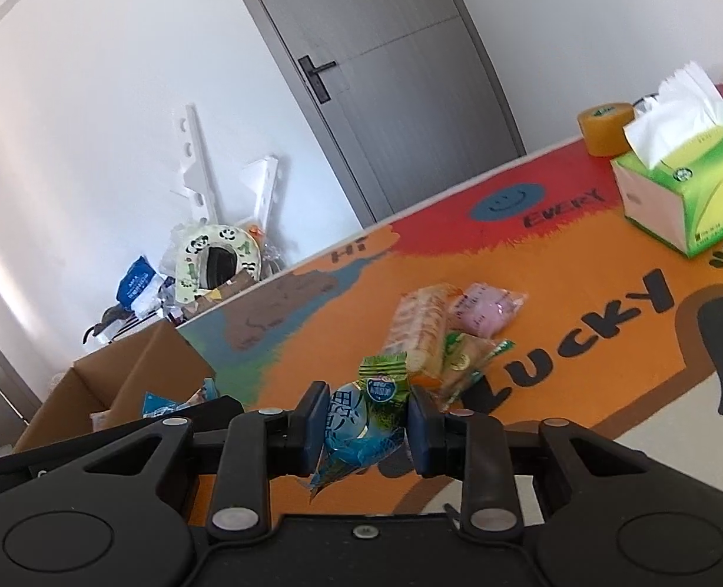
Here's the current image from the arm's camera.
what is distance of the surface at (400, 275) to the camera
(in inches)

18.0 inches.

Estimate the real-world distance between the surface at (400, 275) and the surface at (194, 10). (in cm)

181.5 centimeters.

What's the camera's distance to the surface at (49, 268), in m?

2.013 meters.

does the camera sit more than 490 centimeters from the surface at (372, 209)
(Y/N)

N.

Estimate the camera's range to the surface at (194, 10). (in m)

1.548 meters.

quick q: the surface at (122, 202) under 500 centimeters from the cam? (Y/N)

Y.

